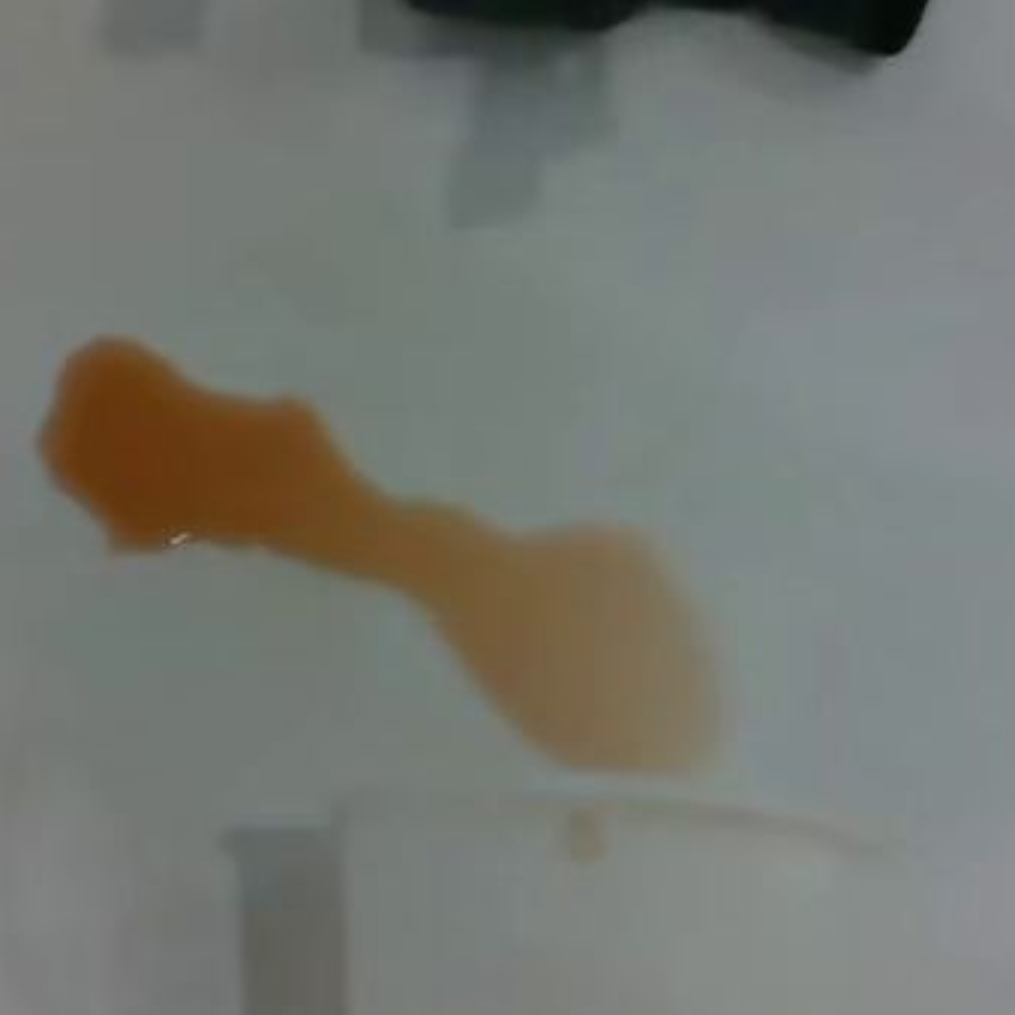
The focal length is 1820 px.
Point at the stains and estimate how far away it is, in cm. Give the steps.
Location: (379, 551)
Edge pixels: (57, 386), (720, 706)
Span in pixels = sqrt((720 - 57)**2 + (706 - 386)**2) = 736 px
Real span ~ 12.2 cm
Depth = focal length * real span / span in pixels = 1820 * 12.2 / 736 = 30.2 cm
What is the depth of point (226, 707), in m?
0.288
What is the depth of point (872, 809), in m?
0.302
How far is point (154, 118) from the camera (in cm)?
32.6
